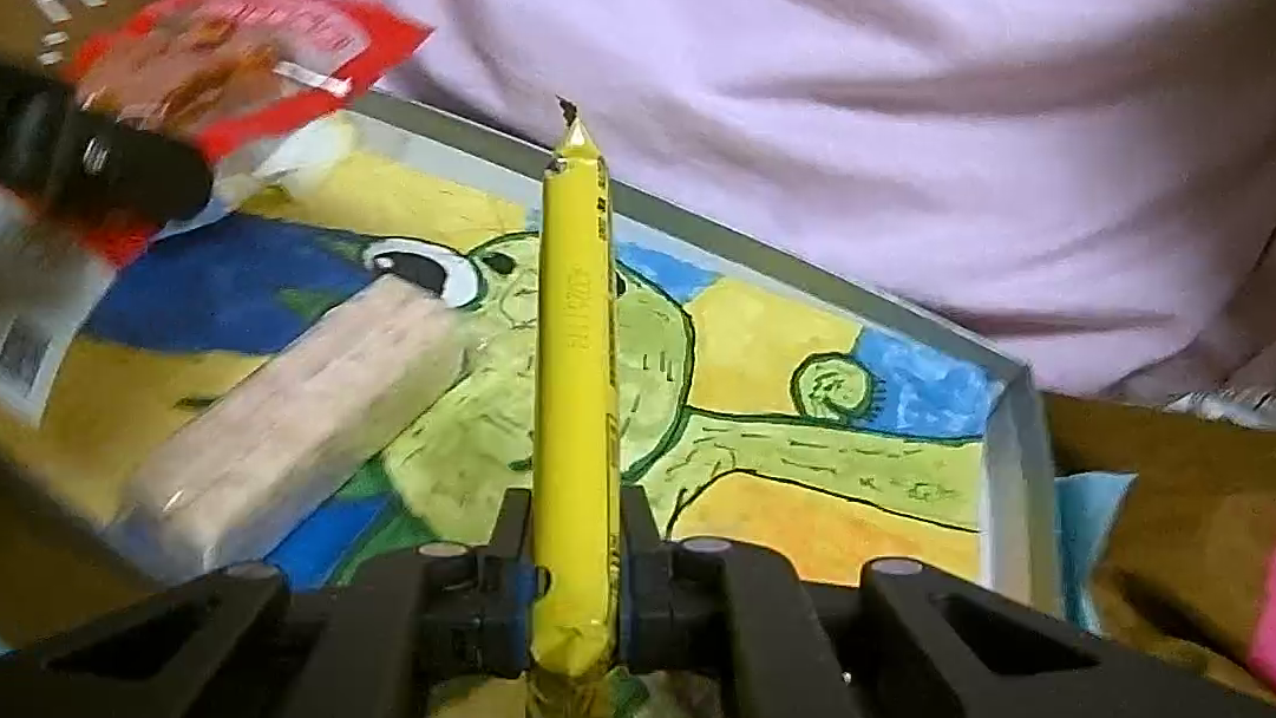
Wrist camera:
From where the picture was taken, the pale pink wafer pack is about 23.9 centimeters away.
Of the tray and the long yellow stick snack, the more remote from the camera is the tray.
The span of the pale pink wafer pack from edge to edge is 4.2 centimeters.
The direct distance between the pale pink wafer pack at (x=301, y=424) and the long yellow stick snack at (x=578, y=363) works out to 13.9 centimeters.
